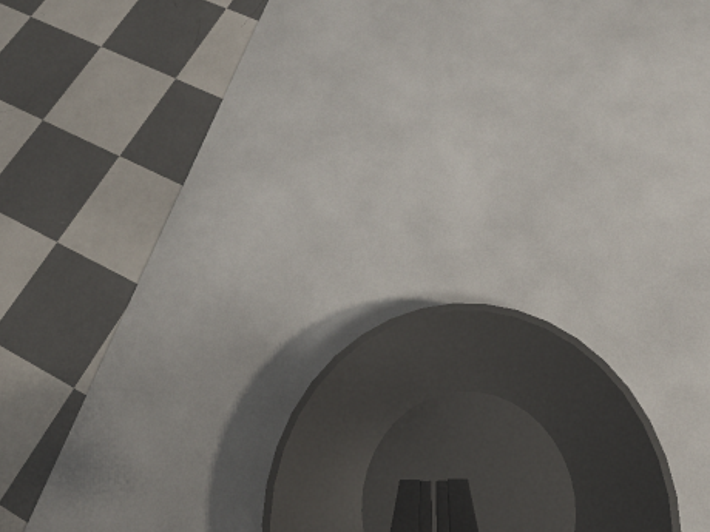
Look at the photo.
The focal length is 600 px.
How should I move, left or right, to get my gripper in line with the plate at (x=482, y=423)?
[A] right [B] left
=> [A] right
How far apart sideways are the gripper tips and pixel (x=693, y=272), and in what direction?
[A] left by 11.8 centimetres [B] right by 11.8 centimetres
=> [B] right by 11.8 centimetres
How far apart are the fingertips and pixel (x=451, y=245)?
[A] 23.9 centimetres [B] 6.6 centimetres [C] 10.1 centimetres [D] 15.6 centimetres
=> [D] 15.6 centimetres
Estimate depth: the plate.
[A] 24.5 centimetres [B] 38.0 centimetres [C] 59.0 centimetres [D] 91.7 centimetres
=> [A] 24.5 centimetres
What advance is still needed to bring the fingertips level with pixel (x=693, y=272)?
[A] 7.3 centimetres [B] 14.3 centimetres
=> [B] 14.3 centimetres
